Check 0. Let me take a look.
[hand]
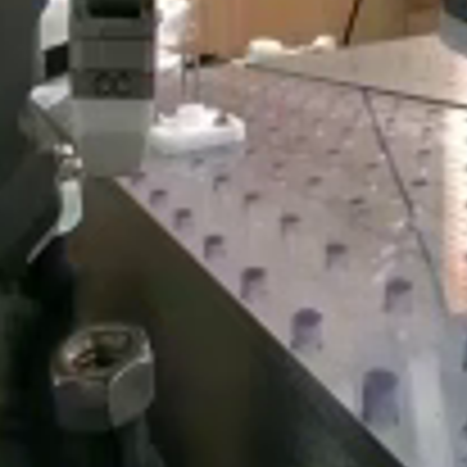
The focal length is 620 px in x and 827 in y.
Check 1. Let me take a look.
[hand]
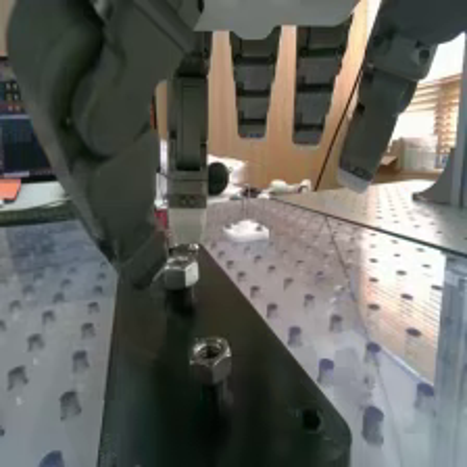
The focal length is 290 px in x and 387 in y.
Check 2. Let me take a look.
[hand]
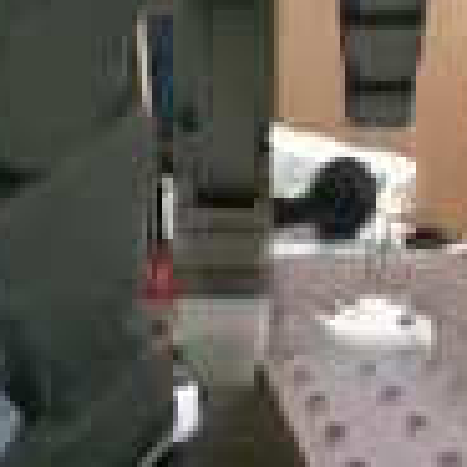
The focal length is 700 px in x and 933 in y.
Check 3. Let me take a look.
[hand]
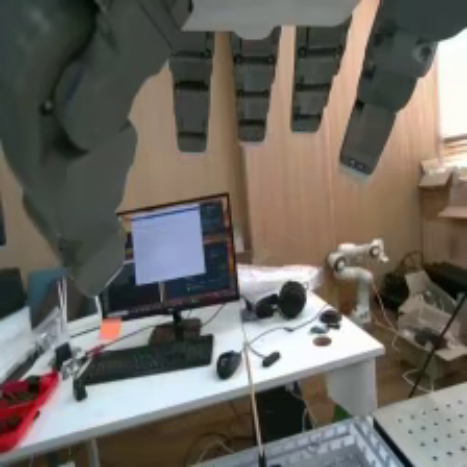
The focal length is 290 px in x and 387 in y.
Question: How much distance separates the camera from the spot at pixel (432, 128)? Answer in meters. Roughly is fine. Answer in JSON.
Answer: {"value_m": 2.95}

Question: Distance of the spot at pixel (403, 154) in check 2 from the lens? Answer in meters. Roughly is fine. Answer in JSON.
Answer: {"value_m": 2.65}

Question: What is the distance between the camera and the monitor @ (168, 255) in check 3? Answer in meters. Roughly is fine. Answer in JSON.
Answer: {"value_m": 1.11}

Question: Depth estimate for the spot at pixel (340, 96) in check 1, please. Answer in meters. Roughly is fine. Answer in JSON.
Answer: {"value_m": 3.14}

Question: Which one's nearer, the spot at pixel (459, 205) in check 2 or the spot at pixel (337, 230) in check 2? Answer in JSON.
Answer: {"value": "spot at pixel (337, 230) in check 2"}

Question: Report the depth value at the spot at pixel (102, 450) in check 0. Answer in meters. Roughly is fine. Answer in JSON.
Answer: {"value_m": 0.08}

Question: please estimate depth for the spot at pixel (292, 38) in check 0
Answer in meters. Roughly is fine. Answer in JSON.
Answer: {"value_m": 2.95}

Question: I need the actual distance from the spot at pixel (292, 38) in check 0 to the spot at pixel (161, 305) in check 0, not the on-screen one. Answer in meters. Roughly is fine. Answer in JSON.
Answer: {"value_m": 2.93}

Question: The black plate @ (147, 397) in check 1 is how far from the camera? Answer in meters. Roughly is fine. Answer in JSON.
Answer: {"value_m": 0.10}

